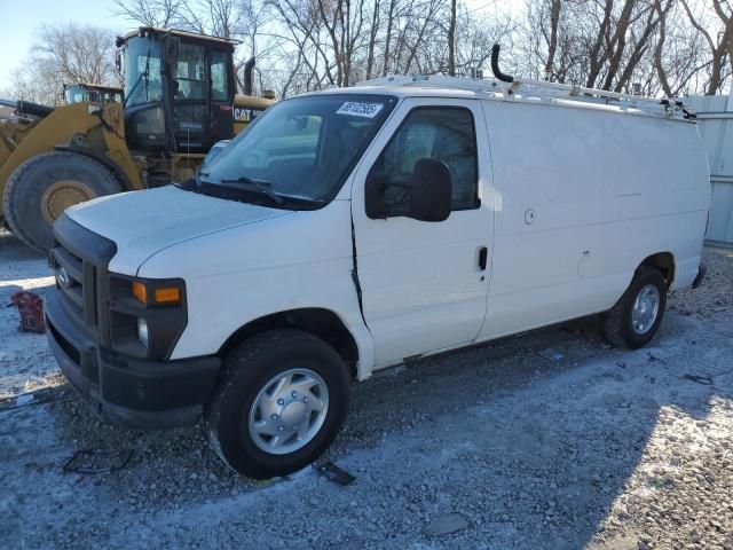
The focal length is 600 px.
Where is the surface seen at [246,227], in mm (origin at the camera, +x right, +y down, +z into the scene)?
(-604, -240, 3006)

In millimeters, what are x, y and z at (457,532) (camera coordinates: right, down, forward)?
(458, 1294, 2996)

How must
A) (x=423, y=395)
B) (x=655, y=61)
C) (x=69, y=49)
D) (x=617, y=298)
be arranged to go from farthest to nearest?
(x=69, y=49) > (x=655, y=61) > (x=617, y=298) > (x=423, y=395)

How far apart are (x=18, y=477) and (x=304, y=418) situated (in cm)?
158

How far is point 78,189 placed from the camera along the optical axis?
8.14 metres

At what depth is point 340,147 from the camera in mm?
3496

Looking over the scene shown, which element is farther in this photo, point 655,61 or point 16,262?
point 655,61

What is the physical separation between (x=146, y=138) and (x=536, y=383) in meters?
7.51

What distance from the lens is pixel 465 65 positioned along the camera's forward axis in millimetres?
17422

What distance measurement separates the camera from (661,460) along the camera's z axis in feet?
12.2

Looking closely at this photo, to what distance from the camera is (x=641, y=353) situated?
5531 millimetres

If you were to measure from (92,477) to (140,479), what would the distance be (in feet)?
0.87

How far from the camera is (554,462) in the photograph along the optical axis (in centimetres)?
363

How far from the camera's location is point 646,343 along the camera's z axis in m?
5.71

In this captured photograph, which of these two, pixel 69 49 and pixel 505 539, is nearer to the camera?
pixel 505 539

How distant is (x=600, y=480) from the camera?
348 cm

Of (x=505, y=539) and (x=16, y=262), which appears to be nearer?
(x=505, y=539)

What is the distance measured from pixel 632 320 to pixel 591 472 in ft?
7.64

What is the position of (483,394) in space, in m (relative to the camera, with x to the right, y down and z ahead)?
(0.89, 0.90, 4.49)

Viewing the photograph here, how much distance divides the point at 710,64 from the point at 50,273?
19941 mm

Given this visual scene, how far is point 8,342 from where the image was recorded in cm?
499

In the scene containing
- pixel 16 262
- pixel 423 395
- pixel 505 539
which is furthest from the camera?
pixel 16 262

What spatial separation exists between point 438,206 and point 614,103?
2.72m
